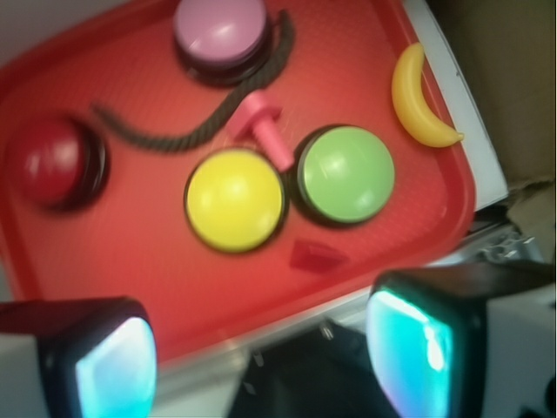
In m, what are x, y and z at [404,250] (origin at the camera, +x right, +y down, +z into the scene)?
(0.121, 0.032, 0.246)

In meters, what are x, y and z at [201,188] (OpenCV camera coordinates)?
(-0.047, -0.018, 0.213)

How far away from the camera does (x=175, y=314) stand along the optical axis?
0.24m

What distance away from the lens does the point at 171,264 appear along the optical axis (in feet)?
0.80

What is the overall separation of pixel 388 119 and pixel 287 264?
6.11 inches

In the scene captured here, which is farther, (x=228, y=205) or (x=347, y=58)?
(x=347, y=58)

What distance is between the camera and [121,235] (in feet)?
0.80

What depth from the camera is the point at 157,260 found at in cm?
24.4

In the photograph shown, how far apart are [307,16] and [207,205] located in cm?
19.3

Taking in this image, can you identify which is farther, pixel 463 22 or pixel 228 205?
pixel 463 22

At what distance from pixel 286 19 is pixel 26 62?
0.796ft

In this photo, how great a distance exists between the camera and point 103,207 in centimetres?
24.4

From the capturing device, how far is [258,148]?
242 mm

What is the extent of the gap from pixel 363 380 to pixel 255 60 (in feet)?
0.88

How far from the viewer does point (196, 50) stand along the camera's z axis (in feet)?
0.70

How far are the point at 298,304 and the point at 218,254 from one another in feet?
0.26

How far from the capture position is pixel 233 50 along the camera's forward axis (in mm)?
215

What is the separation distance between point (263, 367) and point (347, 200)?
0.483 feet

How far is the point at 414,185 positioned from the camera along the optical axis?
0.25m

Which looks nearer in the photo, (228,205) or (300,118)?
(228,205)

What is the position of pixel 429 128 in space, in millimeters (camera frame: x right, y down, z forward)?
(134, -69, 226)
